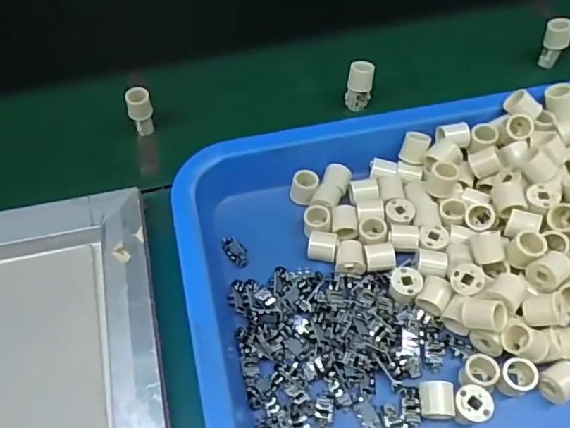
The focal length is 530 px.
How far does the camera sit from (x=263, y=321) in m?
0.344

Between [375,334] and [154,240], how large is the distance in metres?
0.173

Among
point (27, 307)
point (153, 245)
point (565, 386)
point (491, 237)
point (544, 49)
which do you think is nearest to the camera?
point (565, 386)

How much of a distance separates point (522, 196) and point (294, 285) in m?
0.164

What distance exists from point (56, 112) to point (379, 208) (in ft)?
1.578

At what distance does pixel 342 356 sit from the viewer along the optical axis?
1.086 ft

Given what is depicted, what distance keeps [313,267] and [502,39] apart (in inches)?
13.71

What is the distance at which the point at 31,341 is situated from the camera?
1.496 feet

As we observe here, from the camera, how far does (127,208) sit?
1.235 ft

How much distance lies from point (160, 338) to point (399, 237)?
174 millimetres

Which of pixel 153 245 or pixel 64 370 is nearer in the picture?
pixel 153 245

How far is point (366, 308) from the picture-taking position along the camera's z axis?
1.140 ft

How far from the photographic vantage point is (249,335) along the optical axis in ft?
1.112

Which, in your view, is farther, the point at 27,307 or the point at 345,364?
the point at 27,307

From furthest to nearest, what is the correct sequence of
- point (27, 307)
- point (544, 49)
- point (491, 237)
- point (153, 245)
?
point (544, 49) > point (27, 307) > point (153, 245) > point (491, 237)

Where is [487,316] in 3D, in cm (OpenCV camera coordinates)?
(11.7, 5.9, 31.9)

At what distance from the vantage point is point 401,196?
0.394m

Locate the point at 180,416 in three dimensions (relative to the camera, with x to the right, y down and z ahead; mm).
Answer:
(-66, 127, 329)

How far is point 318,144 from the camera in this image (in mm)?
407

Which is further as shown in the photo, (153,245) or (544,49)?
(544,49)

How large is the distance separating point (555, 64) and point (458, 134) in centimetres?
18.1

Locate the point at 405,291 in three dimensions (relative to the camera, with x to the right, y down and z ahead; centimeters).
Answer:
(7.6, 5.0, 34.9)

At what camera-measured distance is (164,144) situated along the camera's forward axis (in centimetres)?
45.5
